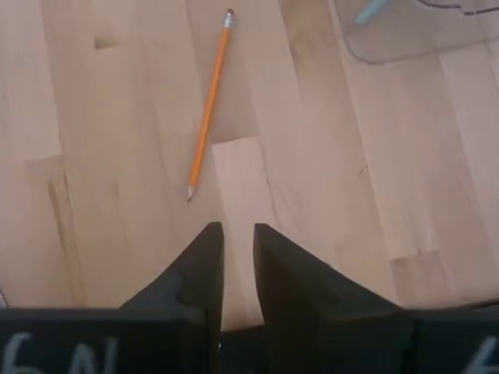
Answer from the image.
fingertip plane to the orange pencil - 8.8 inches.
tool-frame planar end effector move to the orange pencil - 0.5 inches to the left and 0.2 inches up.
